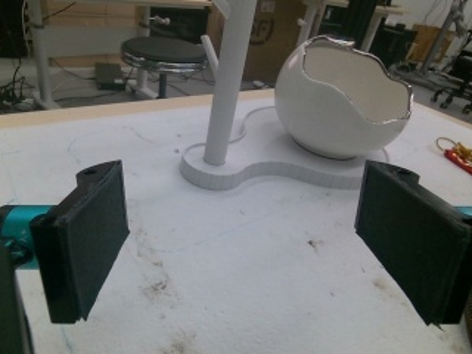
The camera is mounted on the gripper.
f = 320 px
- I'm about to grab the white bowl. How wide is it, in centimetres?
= 12.3
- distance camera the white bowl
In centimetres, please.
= 27.2
